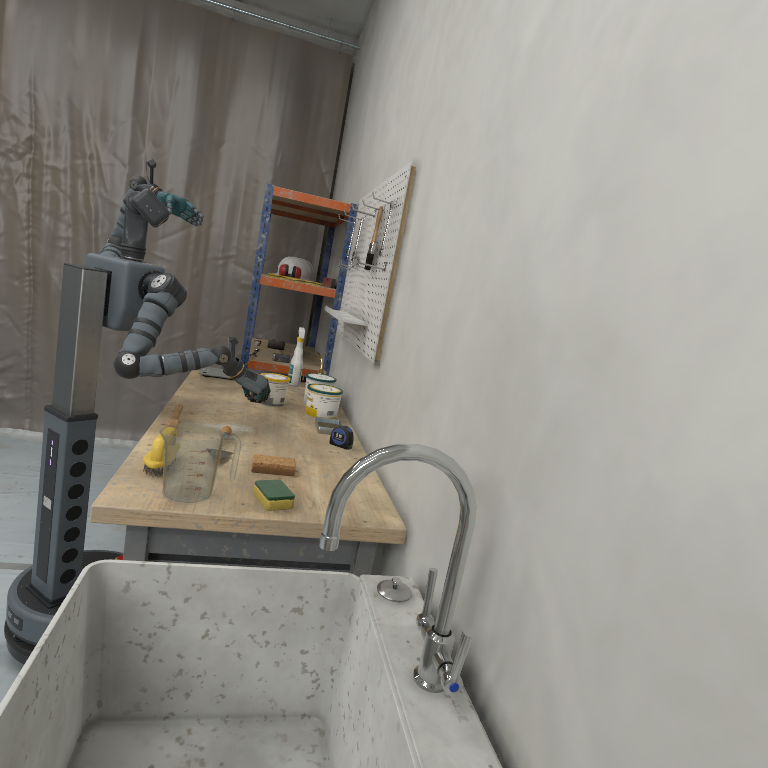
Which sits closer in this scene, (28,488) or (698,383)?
(698,383)

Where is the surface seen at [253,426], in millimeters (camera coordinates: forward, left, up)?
(1702, 428, -139)

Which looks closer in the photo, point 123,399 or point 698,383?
point 698,383

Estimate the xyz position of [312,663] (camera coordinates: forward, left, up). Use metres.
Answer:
(1.027, 0.141, -0.553)

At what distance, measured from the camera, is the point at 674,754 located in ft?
1.442

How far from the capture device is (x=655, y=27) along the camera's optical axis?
598 millimetres

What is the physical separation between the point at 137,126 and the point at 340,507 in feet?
11.649

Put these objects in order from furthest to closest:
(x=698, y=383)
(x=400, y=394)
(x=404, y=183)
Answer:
1. (x=404, y=183)
2. (x=400, y=394)
3. (x=698, y=383)

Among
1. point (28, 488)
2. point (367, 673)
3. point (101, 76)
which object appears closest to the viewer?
point (367, 673)

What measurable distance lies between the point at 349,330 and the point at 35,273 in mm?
2502

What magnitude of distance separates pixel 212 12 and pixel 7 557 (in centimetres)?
331.2

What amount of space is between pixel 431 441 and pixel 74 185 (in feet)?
10.952

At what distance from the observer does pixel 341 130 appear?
12.378 feet

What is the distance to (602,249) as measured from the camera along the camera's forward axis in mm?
634

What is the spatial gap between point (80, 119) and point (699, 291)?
12.648 ft

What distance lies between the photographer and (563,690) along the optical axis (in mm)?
587

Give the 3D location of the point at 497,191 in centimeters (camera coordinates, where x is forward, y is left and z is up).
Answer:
(96.4, -21.1, 35.7)

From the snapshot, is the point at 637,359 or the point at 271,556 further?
the point at 271,556

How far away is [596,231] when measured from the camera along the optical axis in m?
0.651

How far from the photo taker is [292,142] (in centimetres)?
353.8

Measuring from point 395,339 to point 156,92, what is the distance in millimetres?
2898

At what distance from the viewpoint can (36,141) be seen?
3.233 meters

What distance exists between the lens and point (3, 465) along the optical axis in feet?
10.016
